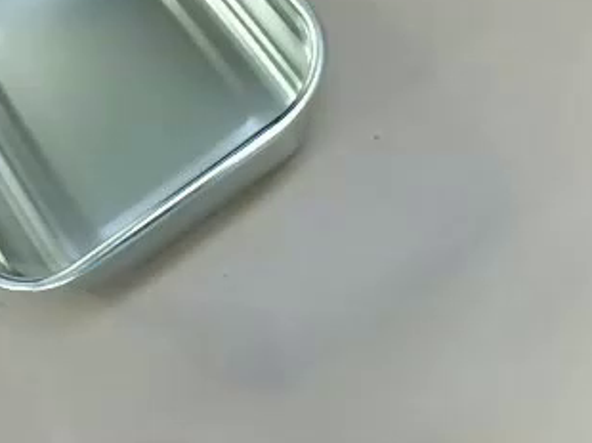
Along the viewing direction, how far away is the spot at (585, 253)? Round it. -> 24 cm
Find the distance between the spot at (6, 176) and the camera. Round it. -> 25 cm
For this image, determine the depth of the spot at (419, 155). Round it. -> 25 cm
Give the depth of the spot at (35, 205) relative to the camera. Round it. -> 25 cm
